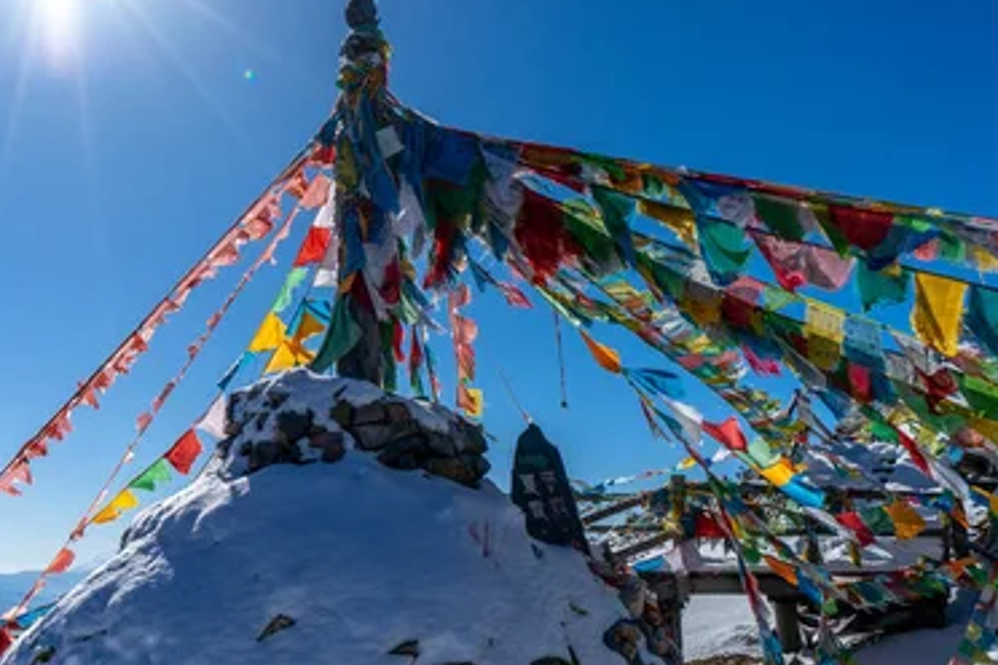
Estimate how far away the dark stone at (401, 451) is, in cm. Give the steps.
Edge pixels: (377, 453), (424, 453)
Actual size ≈ 28.7 cm
Size in pixels = 424 - 377 = 47 px
Focal length ≈ 810 px
Depth = focal length · actual size / size in pixels = 810 · 28.7 / 47 = 494.6 cm
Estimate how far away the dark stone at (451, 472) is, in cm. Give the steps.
Edge pixels: (428, 462), (480, 479)
Actual size ≈ 34.0 cm
Size in pixels = √((480 - 428)² + (479 - 462)²) = 55 px
Depth = focal length · actual size / size in pixels = 810 · 34.0 / 55 = 500.7 cm
